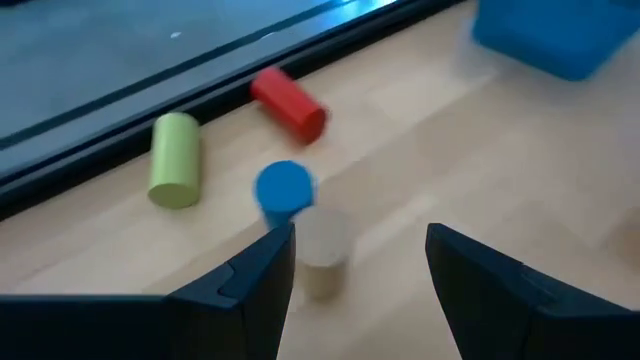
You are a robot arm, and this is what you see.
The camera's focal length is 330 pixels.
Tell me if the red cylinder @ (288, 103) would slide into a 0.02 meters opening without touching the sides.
No.
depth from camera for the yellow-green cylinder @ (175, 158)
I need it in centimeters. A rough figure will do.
About 21 centimeters.
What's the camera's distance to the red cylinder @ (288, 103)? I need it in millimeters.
About 232 millimeters.
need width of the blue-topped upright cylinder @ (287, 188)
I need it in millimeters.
About 28 millimeters.
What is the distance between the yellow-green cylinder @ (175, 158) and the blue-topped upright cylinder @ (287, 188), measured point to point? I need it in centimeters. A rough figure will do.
About 9 centimeters.
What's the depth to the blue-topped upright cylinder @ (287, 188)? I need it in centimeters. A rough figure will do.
About 16 centimeters.
